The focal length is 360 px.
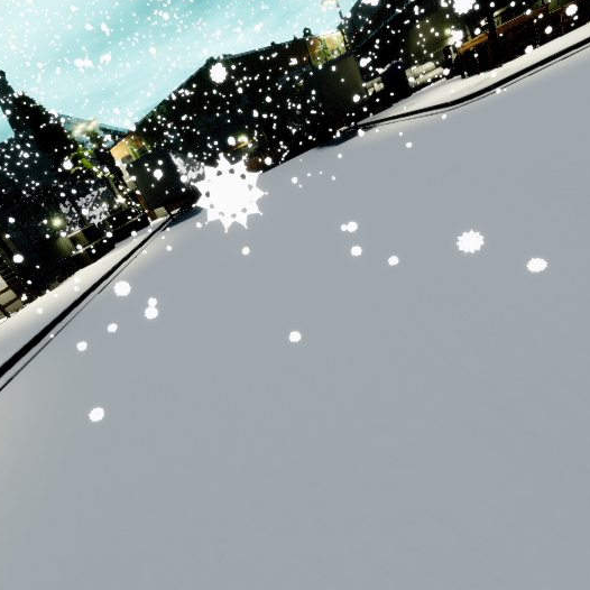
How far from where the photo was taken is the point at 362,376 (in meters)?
3.03

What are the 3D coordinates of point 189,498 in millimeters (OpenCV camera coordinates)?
(-792, 1510, 2623)

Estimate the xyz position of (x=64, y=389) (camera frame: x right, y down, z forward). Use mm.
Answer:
(-3710, 1521, 5541)

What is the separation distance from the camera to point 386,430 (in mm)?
2476

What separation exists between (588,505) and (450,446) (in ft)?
2.07

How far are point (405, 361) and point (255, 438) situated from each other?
1368 mm

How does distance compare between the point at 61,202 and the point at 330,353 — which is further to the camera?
the point at 61,202

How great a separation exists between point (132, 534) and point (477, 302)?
333 centimetres

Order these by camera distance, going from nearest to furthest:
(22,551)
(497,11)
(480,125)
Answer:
1. (22,551)
2. (480,125)
3. (497,11)

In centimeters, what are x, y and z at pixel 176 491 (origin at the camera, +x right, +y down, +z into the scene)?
(-92, 152, 273)

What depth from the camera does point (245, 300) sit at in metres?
5.69

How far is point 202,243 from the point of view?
11970mm

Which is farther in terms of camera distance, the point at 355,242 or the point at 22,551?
the point at 355,242

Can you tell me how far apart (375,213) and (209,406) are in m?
4.83

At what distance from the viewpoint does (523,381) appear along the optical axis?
2392mm

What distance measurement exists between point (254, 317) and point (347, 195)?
211 inches

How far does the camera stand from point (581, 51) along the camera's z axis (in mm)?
13414

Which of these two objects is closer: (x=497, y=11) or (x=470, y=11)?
(x=497, y=11)

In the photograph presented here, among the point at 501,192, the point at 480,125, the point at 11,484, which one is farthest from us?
the point at 480,125

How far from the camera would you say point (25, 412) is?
5.39 m

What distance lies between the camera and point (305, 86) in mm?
22714

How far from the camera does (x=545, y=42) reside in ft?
64.3

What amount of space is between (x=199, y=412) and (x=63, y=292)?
14.2 metres
